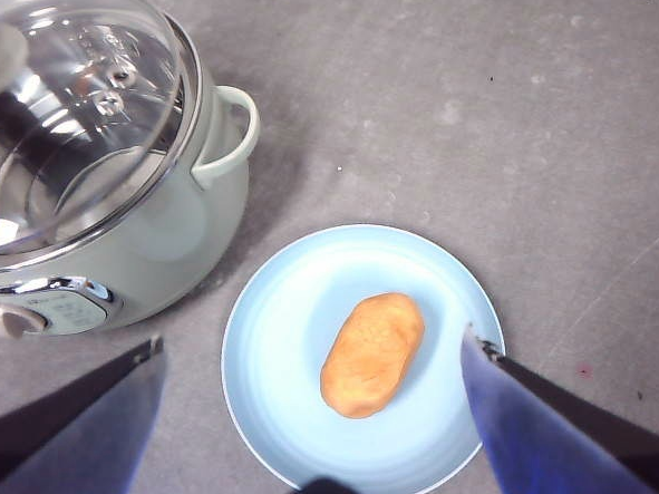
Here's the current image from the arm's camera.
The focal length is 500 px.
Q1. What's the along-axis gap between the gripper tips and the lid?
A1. About 13.1 inches

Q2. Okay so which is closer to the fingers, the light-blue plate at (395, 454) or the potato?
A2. The potato

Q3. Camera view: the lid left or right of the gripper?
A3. Left

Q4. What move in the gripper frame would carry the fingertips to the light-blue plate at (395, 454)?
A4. Right by 2.1 inches, down by 7.1 inches, forward by 6.1 inches

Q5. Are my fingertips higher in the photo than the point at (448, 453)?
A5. Yes

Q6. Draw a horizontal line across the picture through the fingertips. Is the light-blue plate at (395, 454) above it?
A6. No

